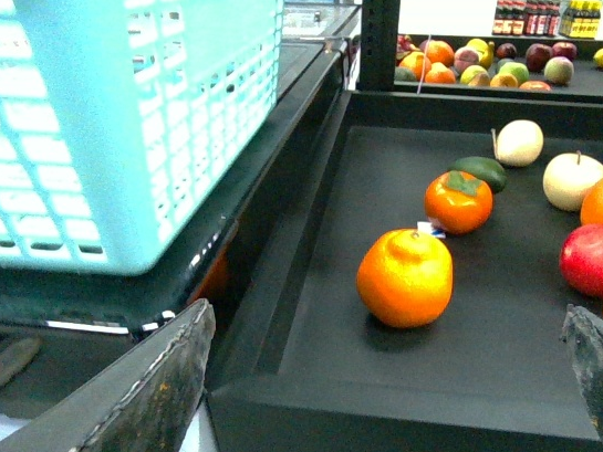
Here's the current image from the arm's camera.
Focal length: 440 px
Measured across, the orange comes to 9.5 cm.
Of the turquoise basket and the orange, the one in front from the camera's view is the turquoise basket.
